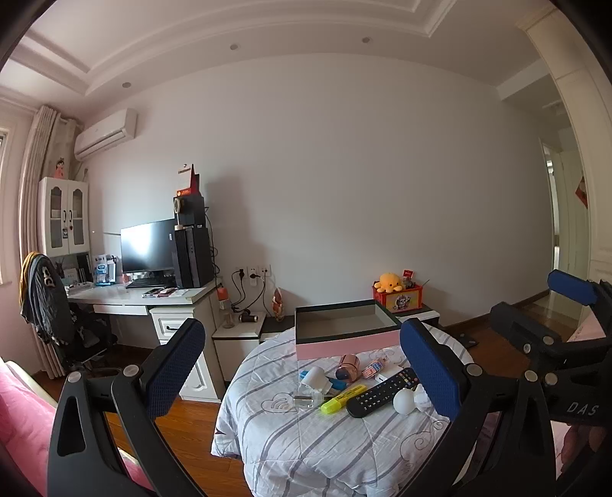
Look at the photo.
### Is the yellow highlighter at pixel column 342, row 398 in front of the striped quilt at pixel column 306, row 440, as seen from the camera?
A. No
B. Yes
A

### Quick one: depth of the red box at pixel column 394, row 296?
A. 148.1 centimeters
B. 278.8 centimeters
A

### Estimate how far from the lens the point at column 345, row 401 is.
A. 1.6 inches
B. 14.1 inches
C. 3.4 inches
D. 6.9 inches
B

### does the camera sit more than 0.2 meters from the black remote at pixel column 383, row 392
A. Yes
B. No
A

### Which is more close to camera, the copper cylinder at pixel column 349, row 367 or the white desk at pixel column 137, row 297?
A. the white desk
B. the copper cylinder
B

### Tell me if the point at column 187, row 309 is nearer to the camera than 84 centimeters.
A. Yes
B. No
B

